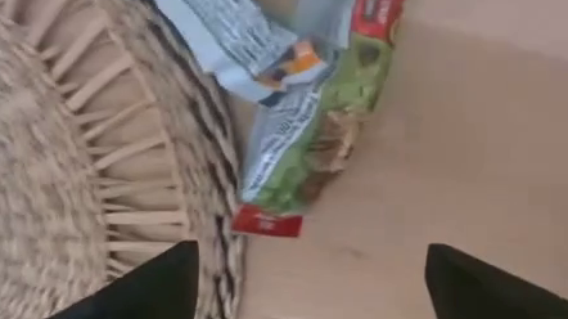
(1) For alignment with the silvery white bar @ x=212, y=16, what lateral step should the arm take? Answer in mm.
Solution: For the silvery white bar @ x=212, y=16: 31 mm left.
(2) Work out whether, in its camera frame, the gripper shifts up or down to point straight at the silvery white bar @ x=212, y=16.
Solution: Go up to aim at the silvery white bar @ x=212, y=16.
